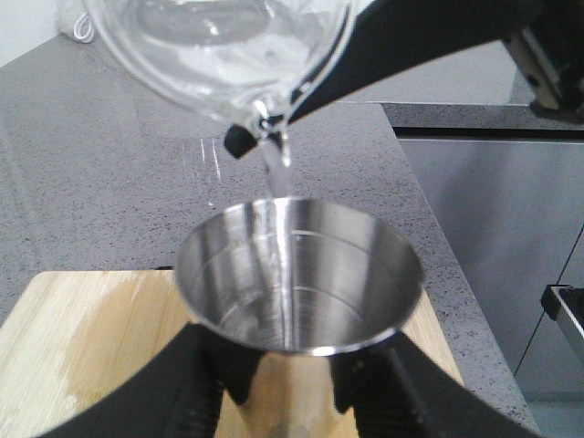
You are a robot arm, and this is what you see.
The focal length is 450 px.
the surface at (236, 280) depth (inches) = 4.2
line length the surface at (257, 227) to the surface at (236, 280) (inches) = 0.5
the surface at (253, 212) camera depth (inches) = 4.1
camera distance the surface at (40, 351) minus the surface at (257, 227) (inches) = 6.5
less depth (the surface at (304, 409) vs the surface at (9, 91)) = surface at (304, 409)
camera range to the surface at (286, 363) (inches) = 2.9
